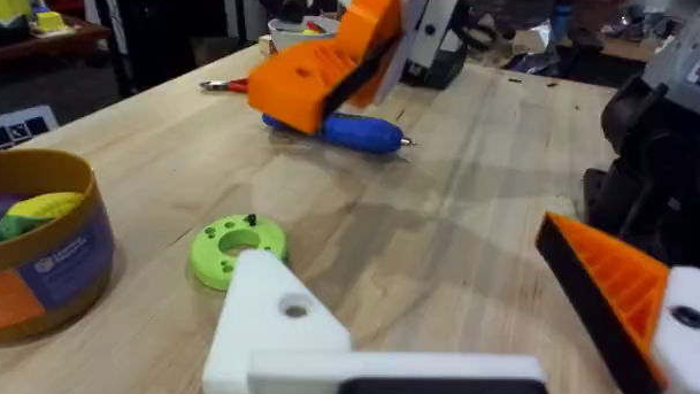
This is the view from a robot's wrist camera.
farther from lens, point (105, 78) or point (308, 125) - point (105, 78)
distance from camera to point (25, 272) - 11.0 inches
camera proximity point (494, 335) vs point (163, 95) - point (494, 335)
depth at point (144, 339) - 12.6 inches
